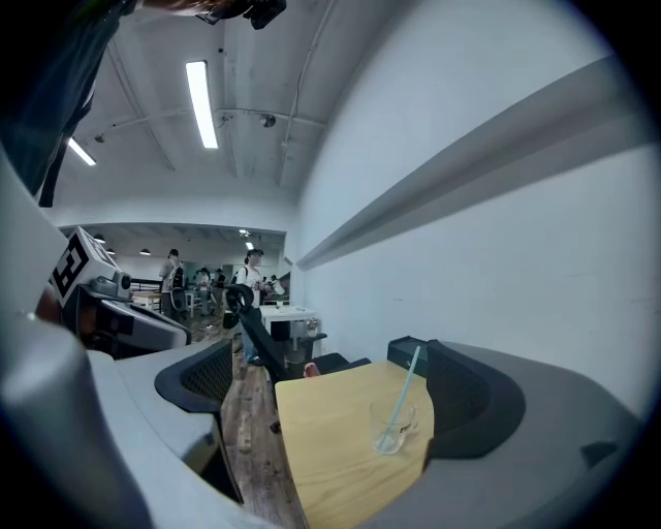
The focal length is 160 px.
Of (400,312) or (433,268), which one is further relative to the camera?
(400,312)

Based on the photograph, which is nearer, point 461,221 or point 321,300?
point 461,221

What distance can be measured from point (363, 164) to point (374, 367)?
3.458 feet

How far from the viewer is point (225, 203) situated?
2.408 m

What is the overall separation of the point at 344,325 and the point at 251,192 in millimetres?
2827

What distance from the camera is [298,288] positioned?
2726 millimetres

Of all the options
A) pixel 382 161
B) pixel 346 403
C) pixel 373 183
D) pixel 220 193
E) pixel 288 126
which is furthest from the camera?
pixel 220 193

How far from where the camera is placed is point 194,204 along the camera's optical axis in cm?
216.3

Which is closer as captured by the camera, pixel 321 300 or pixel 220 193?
pixel 321 300

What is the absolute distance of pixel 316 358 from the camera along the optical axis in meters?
1.148

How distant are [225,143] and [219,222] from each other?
132.9 centimetres

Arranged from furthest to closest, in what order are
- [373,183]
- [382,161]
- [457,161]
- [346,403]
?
[373,183] → [382,161] → [457,161] → [346,403]

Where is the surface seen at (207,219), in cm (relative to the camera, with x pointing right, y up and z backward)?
(-213.2, 79.6, -224.7)

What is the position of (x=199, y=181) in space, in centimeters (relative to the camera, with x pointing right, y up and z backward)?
(-243.7, 157.5, -221.4)

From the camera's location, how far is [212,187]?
7.592 ft

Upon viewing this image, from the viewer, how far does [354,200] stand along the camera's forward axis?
3.034 feet

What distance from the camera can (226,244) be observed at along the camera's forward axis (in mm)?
4086

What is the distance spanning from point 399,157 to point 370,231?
1.715ft

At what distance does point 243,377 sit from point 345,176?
7.203 feet

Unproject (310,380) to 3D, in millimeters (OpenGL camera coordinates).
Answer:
(-66, -387, -454)

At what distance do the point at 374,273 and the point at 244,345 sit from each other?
71.79 inches

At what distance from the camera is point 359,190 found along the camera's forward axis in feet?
2.864

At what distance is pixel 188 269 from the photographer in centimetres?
384.6
